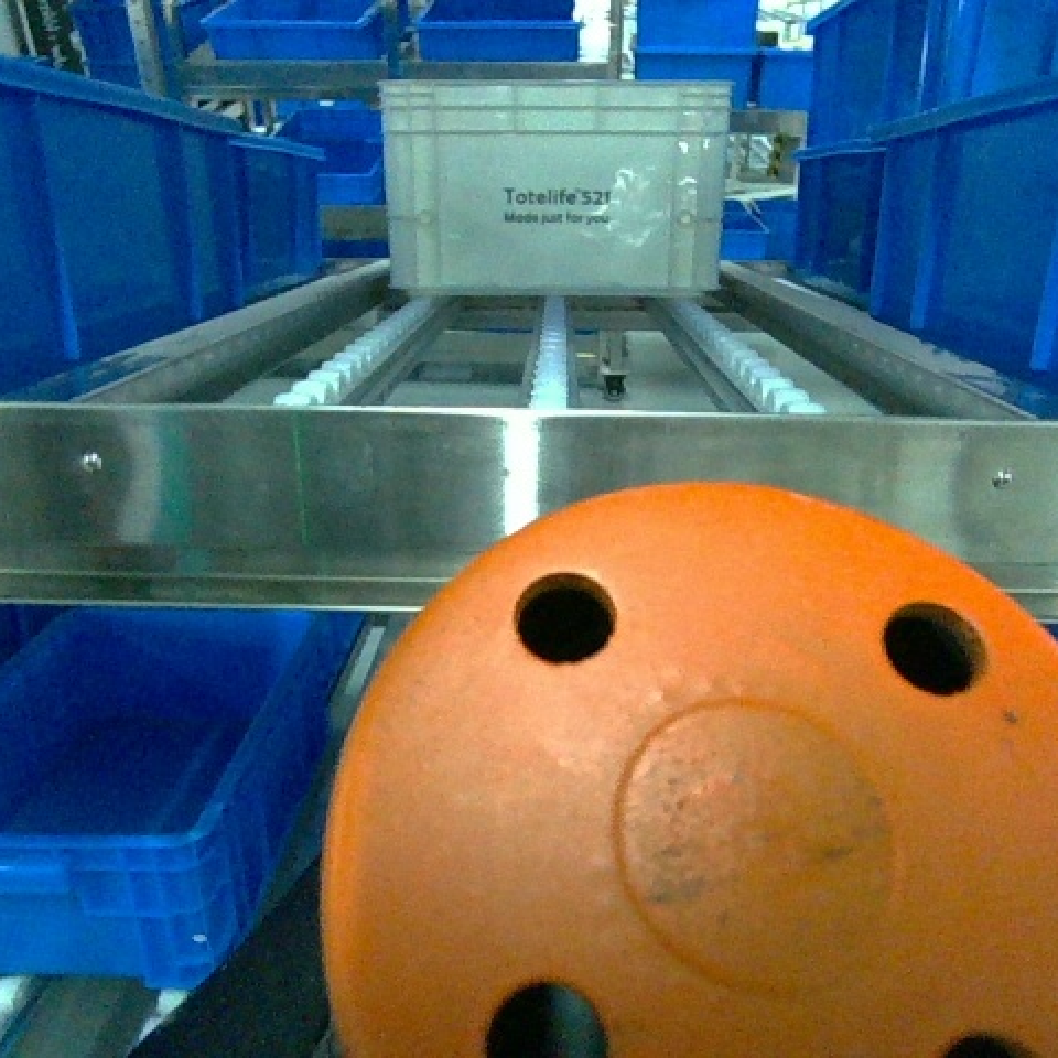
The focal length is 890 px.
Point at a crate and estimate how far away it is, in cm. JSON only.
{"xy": [563, 186], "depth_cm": 98.6}
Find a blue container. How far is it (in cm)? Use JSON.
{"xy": [1054, 252], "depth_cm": 48.3}
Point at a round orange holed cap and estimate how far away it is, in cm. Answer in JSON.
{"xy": [721, 772], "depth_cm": 6.9}
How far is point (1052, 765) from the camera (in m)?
0.07
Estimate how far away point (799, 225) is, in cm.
120.9
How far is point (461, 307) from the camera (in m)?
1.05
